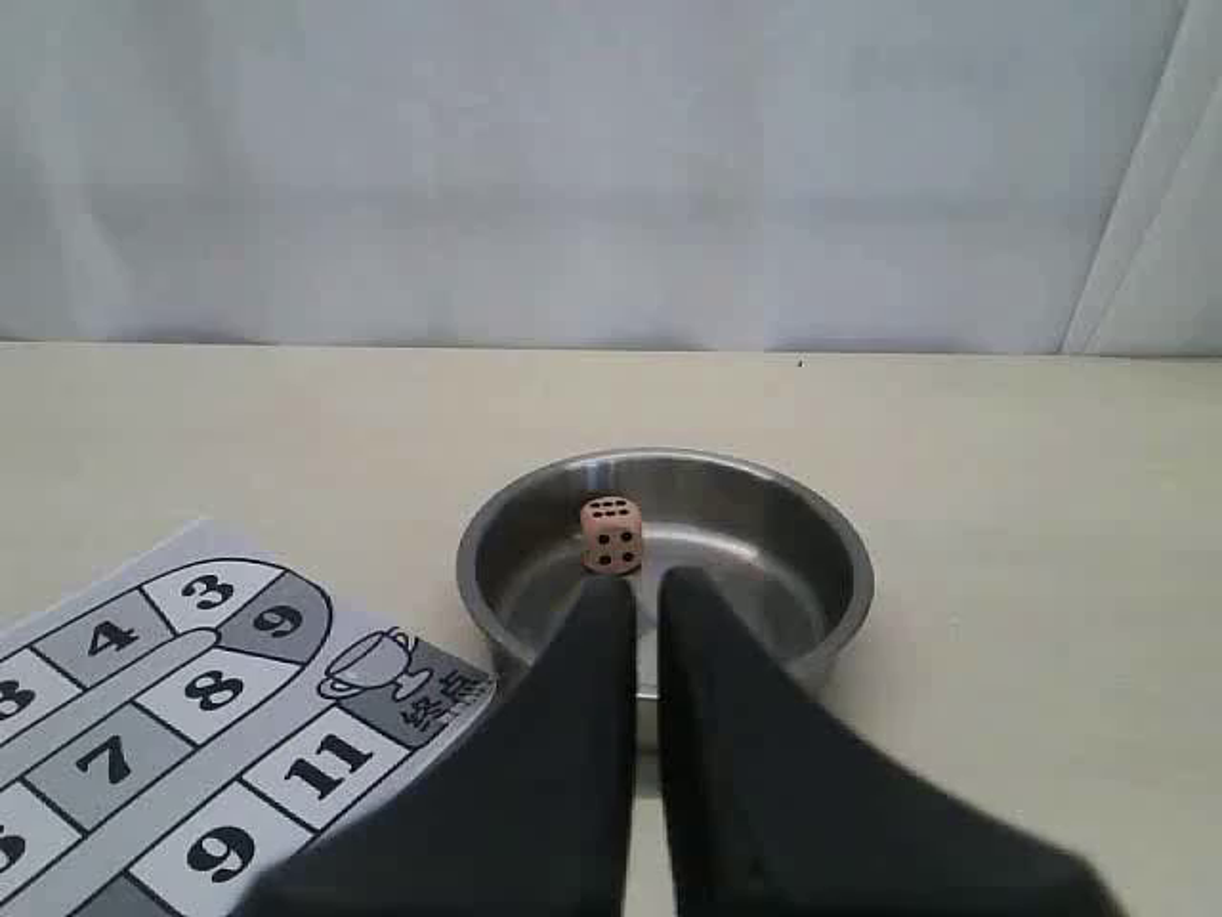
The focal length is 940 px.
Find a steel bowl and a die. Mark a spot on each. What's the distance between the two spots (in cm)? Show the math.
Steel bowl: at (787, 558), depth: about 45.6 cm
Die: at (608, 516), depth: about 46.3 cm
Offset in the image plane: about 8.9 cm
Depth offset = 46.3 - 45.6 = 0.7 cm
Straight-line distance = sqrt(offset in the image plane^2 + depth offset^2) = sqrt(8.9^2 + 0.7^2) = 8.9 cm
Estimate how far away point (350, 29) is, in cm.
61.0
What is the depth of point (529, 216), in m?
0.667
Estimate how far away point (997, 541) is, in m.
0.498
